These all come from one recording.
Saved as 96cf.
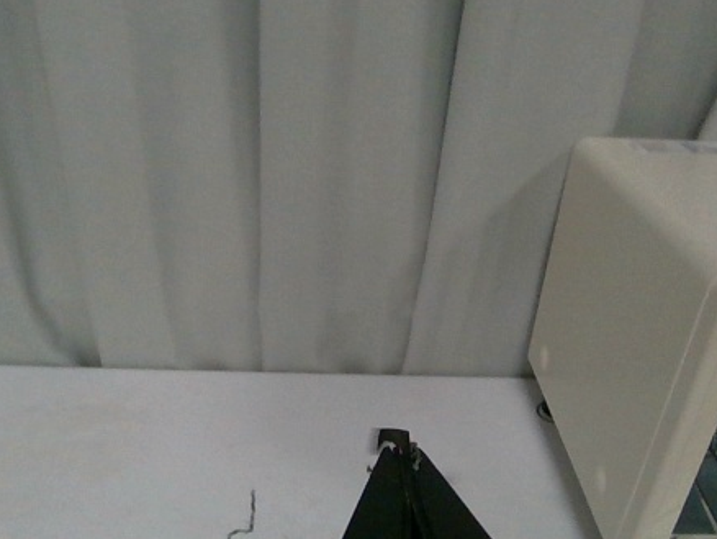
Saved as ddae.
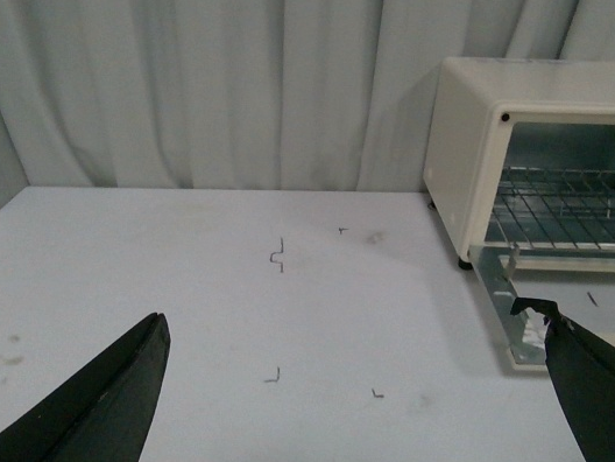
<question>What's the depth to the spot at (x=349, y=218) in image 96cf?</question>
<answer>17.6 inches</answer>
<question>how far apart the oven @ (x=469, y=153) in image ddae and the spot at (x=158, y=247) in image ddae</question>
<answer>14.6 inches</answer>
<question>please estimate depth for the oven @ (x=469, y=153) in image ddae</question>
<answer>18.8 inches</answer>
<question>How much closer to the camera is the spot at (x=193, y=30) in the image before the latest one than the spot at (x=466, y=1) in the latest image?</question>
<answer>5.8 inches</answer>
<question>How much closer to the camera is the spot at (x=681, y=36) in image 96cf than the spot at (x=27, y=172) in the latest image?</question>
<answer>9.7 inches</answer>
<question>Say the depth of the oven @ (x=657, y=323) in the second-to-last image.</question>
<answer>12.0 inches</answer>
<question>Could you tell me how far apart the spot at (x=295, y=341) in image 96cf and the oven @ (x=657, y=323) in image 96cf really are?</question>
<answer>10.8 inches</answer>
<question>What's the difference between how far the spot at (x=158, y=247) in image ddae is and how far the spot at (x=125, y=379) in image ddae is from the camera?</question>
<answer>18.8 inches</answer>
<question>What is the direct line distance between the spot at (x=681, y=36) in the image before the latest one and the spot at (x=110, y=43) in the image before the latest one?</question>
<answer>13.5 inches</answer>
